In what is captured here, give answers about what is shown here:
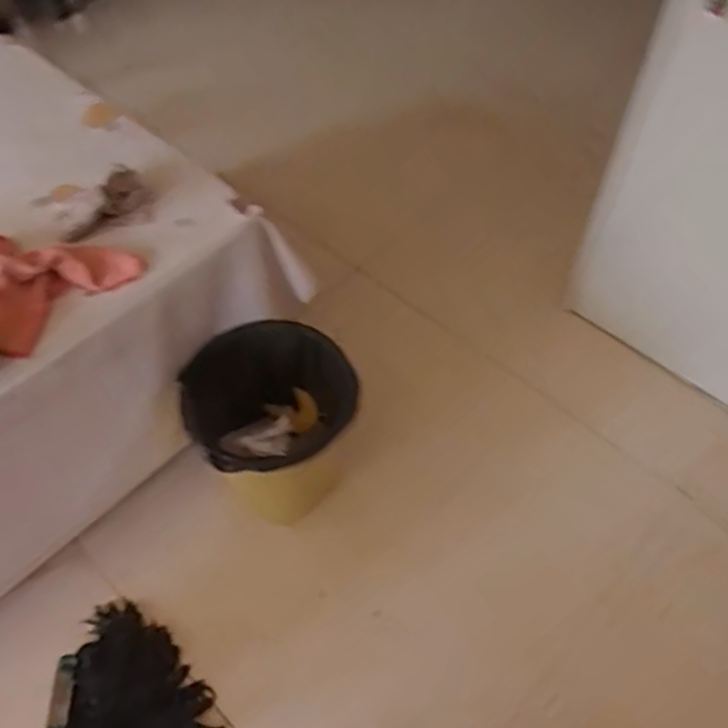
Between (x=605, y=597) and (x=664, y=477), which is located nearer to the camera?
(x=605, y=597)

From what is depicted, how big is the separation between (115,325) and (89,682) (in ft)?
1.778

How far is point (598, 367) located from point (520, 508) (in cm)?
40.1

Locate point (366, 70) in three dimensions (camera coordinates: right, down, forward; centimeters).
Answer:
(1.0, -95.3, 227.0)

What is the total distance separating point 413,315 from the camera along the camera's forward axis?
150.7 centimetres

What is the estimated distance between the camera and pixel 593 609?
1.101 m

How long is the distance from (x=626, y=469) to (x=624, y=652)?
0.330m

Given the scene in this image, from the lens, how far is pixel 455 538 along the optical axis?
1167 millimetres

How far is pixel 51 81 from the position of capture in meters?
1.154

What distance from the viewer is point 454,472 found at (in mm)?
1266

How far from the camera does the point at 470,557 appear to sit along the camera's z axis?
3.748ft

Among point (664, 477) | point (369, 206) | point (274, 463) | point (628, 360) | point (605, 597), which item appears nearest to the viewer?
point (274, 463)

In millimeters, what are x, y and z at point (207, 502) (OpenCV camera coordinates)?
(-268, 238, 1202)

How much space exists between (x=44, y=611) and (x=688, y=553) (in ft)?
3.451

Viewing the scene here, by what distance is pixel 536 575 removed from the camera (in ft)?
3.695

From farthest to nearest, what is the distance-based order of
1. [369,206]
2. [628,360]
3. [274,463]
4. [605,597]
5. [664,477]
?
[369,206] > [628,360] > [664,477] > [605,597] > [274,463]

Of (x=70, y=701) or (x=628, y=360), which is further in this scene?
(x=628, y=360)

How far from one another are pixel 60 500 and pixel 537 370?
978mm

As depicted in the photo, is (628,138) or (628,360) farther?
(628,360)

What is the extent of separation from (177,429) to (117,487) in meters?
0.124

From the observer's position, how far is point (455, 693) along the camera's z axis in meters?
1.042

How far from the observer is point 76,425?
945mm

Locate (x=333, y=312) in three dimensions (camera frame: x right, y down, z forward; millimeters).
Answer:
(-62, -105, 1421)
